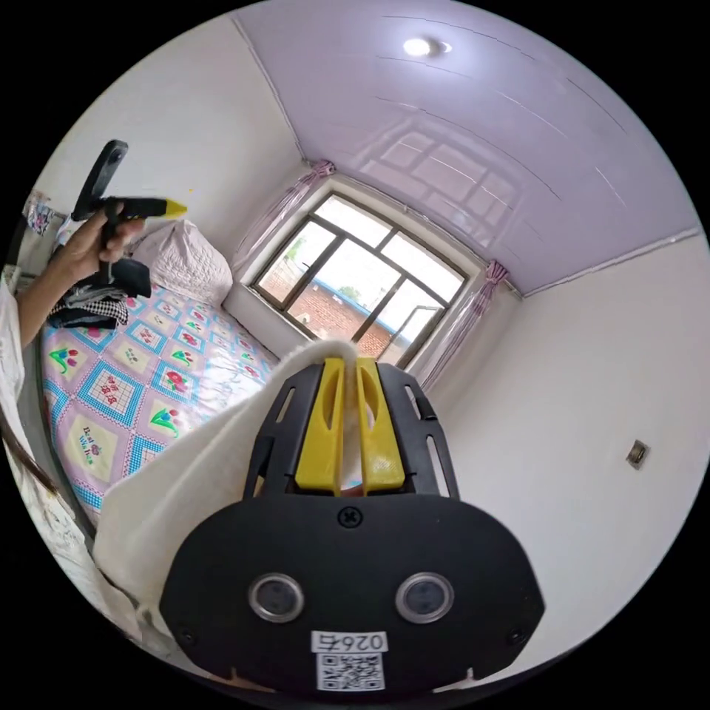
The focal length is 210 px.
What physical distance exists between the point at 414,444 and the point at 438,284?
93.58 inches

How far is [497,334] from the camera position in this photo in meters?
1.756

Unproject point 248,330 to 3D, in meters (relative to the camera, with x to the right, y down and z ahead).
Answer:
(-1.175, -0.331, 2.072)

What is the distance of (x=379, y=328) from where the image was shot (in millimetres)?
2299

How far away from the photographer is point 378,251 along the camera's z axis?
7.093 ft

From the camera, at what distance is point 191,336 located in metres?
0.975

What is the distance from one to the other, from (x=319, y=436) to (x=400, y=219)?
2537 millimetres

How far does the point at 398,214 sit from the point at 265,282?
1.689 meters

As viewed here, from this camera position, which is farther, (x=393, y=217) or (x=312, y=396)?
(x=393, y=217)

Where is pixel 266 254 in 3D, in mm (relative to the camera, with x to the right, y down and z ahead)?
(-1029, -1211, 2063)

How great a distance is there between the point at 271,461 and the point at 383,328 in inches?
90.18

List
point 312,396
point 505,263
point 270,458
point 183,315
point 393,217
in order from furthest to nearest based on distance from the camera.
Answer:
point 393,217 → point 505,263 → point 183,315 → point 312,396 → point 270,458

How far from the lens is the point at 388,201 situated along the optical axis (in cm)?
188.3

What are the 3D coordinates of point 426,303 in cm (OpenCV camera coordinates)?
(76.2, -62.8, 216.5)

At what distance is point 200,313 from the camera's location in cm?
135.6

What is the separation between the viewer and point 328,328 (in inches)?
90.98

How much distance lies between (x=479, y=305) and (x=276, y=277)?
2196 millimetres

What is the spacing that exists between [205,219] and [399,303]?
223.0 centimetres

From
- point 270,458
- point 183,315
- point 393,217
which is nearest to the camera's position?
point 270,458

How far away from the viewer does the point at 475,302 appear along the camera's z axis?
1703 millimetres

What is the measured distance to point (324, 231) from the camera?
2.198 metres

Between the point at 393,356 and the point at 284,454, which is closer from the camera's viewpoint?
the point at 284,454
